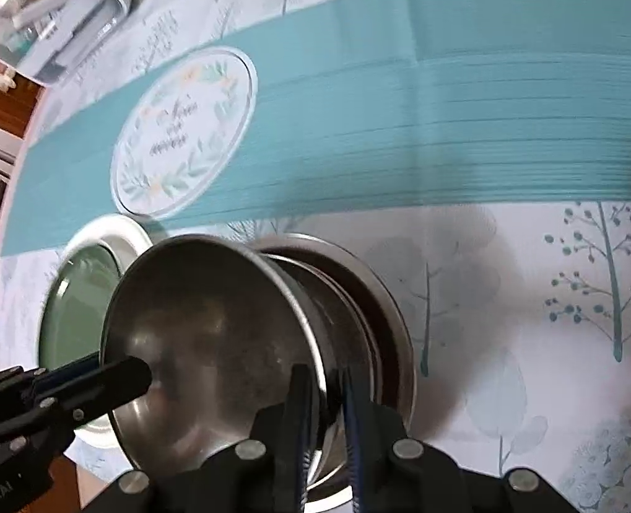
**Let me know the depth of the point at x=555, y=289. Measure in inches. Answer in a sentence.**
Looking through the camera, the point at x=555, y=289 is about 7.1 in away.

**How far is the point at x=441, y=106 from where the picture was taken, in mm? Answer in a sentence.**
From the viewpoint of this photo, the point at x=441, y=106 is 234 mm away.

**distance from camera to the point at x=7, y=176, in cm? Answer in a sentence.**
The point at x=7, y=176 sits 128.9 cm from the camera.

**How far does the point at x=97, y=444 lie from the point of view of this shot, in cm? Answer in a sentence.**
Seen from the camera, the point at x=97, y=444 lies at a depth of 28.0 cm.

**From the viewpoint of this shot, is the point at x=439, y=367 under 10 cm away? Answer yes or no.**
no

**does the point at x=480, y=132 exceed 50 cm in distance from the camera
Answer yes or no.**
no

